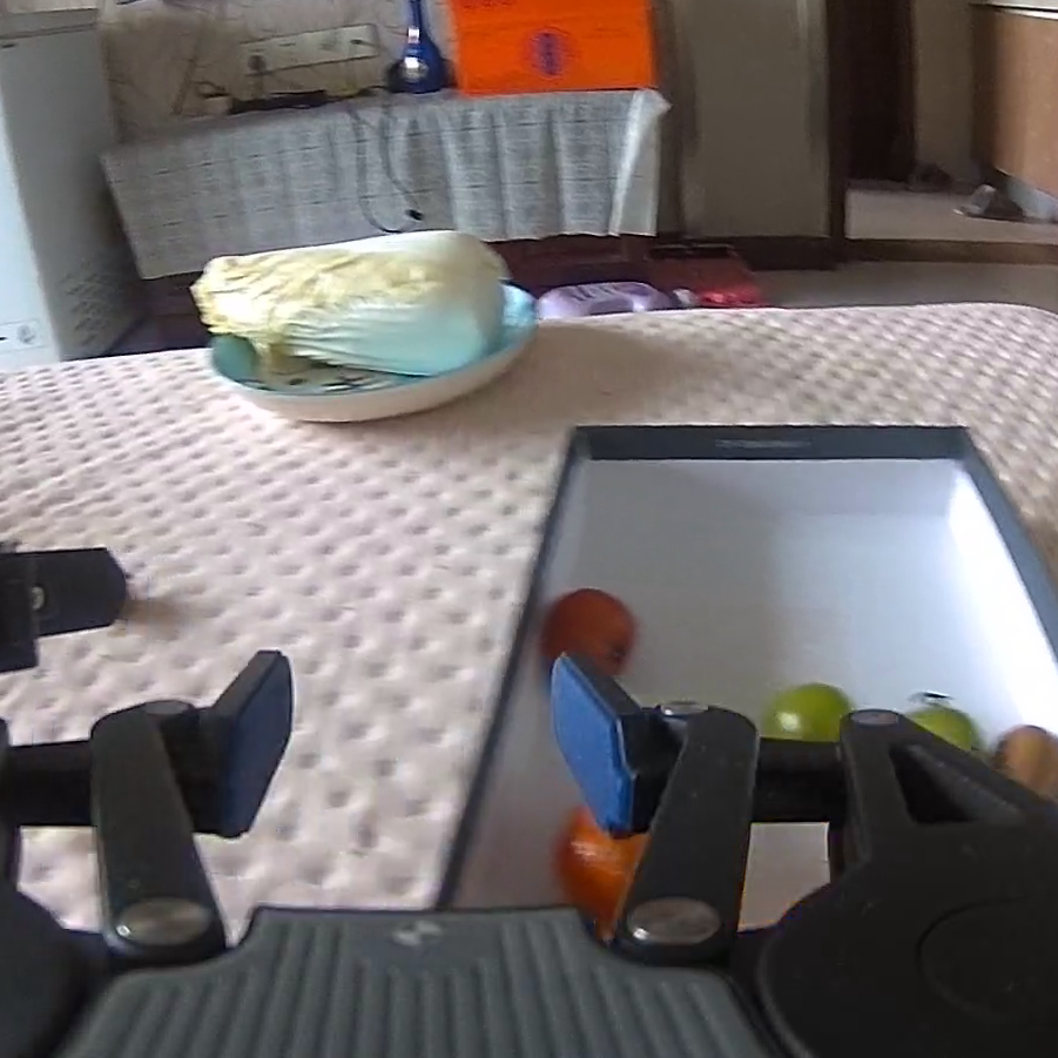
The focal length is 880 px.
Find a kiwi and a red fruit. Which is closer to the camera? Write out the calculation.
Kiwi: pixel (1037, 755), depth ≈ 18.4 cm
Red fruit: pixel (588, 624), depth ≈ 26.7 cm
Comparison: 18.4 < 26.7
Closer to the camera: kiwi
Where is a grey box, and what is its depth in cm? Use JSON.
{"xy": [512, 675], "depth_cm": 24.4}
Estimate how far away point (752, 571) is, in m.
0.313
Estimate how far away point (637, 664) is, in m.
0.281
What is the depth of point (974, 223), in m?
2.328
